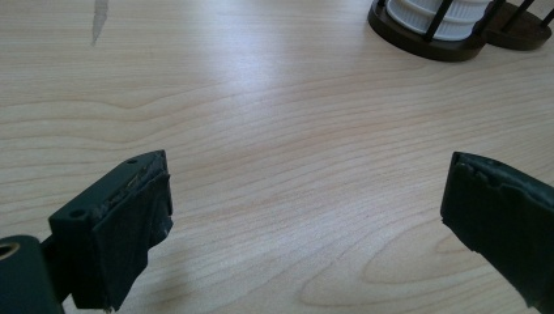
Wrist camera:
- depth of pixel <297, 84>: 187 millimeters
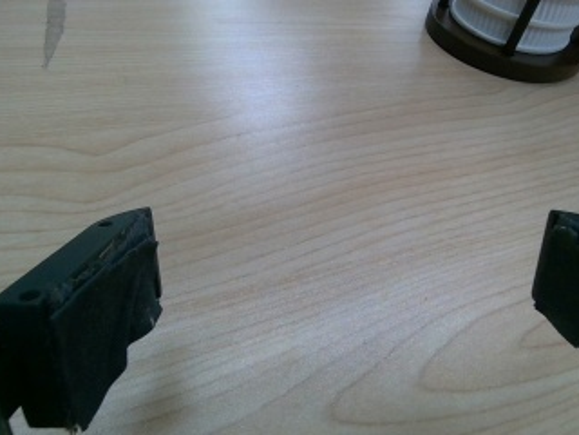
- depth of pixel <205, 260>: 130 millimeters
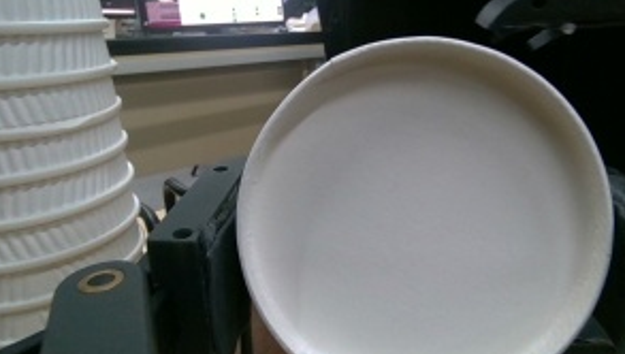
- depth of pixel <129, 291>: 70 millimeters
